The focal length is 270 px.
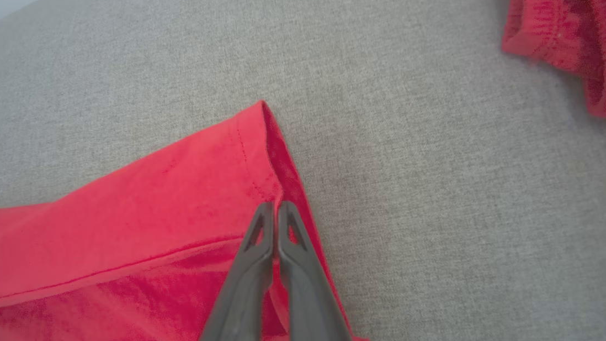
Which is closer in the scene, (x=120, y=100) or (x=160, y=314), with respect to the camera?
(x=160, y=314)

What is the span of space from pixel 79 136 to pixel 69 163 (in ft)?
0.065

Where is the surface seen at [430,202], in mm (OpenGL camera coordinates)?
(61, -15, -133)

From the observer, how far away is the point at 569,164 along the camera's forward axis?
0.431ft

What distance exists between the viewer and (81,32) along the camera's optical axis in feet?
0.712

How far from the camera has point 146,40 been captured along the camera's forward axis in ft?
0.648

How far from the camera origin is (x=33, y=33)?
0.759ft

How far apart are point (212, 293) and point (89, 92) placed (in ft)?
0.556

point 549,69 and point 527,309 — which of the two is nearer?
point 527,309

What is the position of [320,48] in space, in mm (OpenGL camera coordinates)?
(10, 71, -169)

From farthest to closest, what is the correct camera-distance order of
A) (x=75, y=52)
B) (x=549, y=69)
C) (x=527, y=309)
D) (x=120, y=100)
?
(x=75, y=52) → (x=120, y=100) → (x=549, y=69) → (x=527, y=309)

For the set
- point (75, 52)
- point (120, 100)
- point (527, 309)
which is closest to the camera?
point (527, 309)

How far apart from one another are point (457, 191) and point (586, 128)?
7.0 cm

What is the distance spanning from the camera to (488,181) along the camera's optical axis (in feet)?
0.436

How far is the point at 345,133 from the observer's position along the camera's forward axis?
0.149m

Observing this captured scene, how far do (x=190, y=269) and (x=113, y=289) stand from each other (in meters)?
0.050

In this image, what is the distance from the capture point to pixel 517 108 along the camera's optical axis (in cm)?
14.2

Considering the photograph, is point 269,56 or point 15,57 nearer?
point 269,56

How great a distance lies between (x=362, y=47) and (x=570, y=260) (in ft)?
0.480

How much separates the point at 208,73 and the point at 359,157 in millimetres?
108

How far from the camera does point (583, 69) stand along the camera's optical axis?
134 mm

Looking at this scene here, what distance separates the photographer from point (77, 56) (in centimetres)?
20.5

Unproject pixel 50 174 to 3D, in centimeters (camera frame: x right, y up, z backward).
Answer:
(-16.7, -0.2, -16.6)
